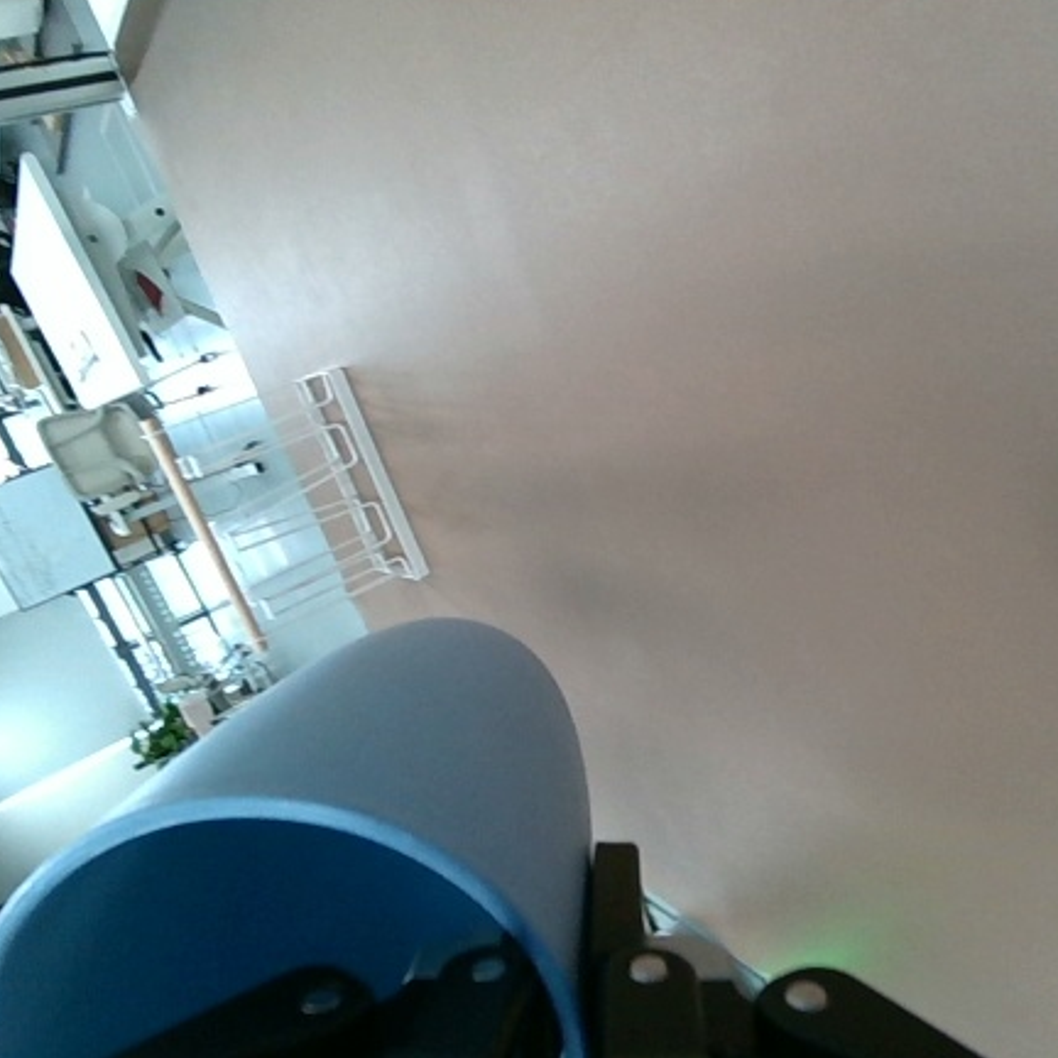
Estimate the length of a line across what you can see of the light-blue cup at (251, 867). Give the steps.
Real span ≈ 7.0 cm
Edges: (50, 861), (584, 879)
Apparent span = √((584 - 50)² + (879 - 861)²) = 534 px
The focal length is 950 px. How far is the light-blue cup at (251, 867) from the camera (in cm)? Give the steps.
Depth = focal length · real span / apparent span = 950 · 7.0 / 534 = 12.5 cm
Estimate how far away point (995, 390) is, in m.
0.351
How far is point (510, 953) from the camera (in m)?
0.122
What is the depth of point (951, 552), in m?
0.404
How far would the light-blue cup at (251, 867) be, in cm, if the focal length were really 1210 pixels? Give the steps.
Depth = focal length · real span / apparent span = 1210 · 7.0 / 534 = 15.9 cm
